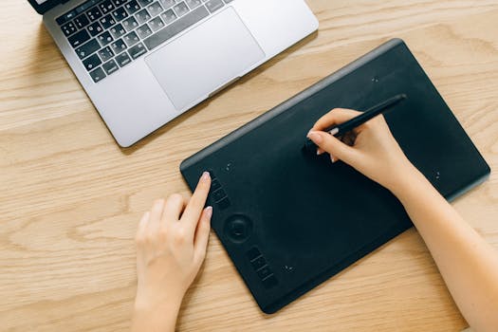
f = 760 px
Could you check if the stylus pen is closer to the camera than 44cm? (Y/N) N
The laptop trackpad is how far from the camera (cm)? 98.9
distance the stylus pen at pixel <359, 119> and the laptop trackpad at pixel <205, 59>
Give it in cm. 21.5
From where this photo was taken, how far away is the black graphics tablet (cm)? 98.4
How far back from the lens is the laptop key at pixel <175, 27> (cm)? 98.5
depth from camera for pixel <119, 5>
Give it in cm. 97.6
